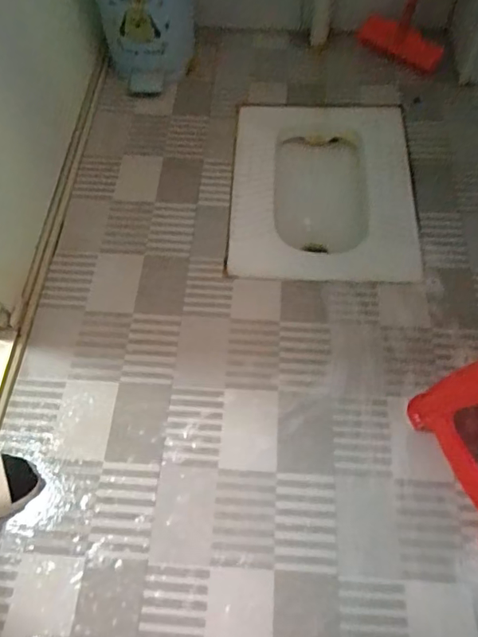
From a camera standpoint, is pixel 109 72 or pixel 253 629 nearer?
pixel 253 629

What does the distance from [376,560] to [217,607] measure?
257 millimetres

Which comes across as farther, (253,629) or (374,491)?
(374,491)

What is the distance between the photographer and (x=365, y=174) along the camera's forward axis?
1.273m

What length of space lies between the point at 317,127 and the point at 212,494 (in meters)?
0.961

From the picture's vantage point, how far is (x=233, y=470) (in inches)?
33.53

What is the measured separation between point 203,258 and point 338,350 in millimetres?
355

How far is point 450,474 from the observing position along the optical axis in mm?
839

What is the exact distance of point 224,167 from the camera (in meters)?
1.204

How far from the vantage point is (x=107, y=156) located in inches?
47.32

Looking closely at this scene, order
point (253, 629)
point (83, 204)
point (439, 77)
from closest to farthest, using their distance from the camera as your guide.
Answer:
1. point (253, 629)
2. point (83, 204)
3. point (439, 77)

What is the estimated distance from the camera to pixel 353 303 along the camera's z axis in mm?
1020

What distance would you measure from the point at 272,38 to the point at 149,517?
1.307 m

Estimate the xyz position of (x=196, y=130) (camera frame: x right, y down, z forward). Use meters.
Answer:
(-0.109, -0.480, 1.264)

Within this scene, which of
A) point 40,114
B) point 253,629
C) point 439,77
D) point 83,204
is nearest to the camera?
point 253,629

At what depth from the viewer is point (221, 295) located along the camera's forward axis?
1.033m

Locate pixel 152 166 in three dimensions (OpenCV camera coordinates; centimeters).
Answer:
(-22.0, -38.6, 125.6)

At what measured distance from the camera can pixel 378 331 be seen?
987mm

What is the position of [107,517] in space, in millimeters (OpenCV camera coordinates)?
(-216, 328, 814)

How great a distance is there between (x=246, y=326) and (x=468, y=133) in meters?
0.770

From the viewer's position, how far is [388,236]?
3.617ft

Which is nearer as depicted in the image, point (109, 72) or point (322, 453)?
point (322, 453)

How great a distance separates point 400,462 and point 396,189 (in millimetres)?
649
